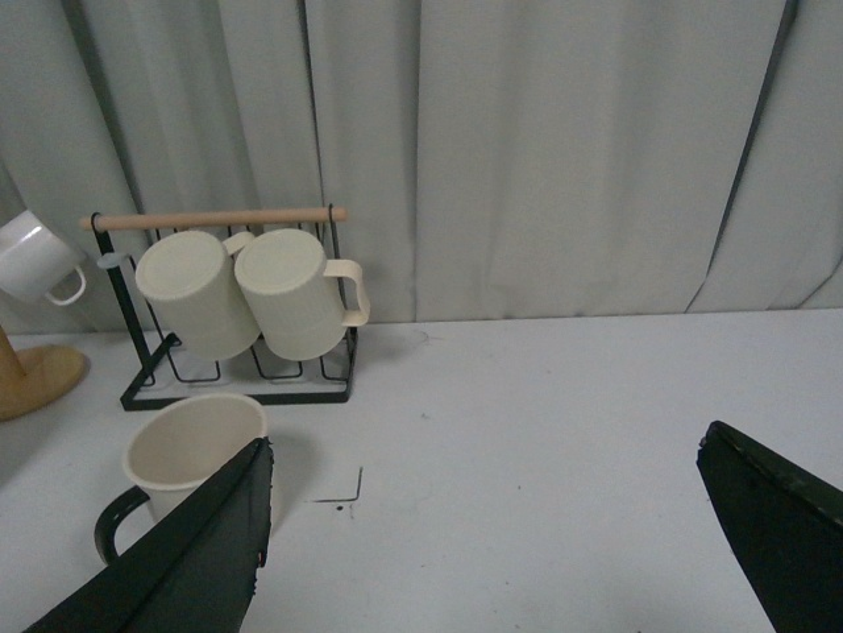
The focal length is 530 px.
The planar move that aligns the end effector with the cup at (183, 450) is 19.1 cm left and 21.4 cm down.
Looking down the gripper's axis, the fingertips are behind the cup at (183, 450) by 22.0 cm.
